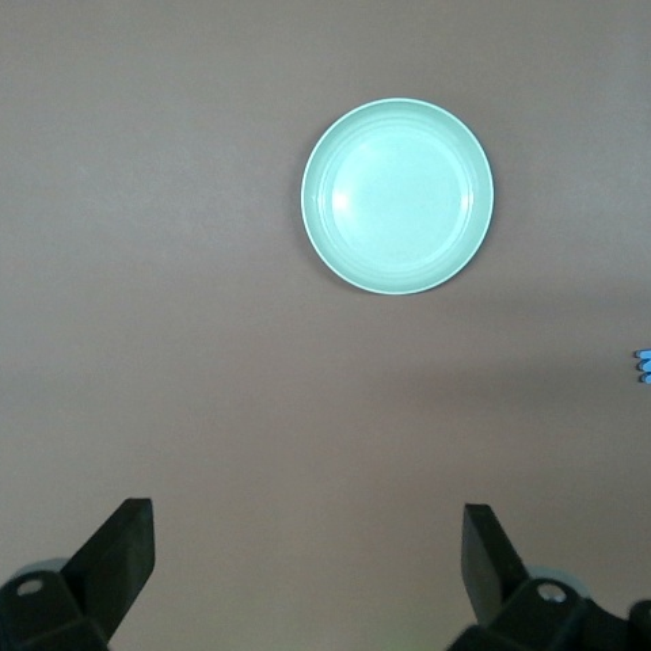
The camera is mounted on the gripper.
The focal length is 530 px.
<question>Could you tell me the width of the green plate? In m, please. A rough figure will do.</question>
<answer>0.20 m</answer>
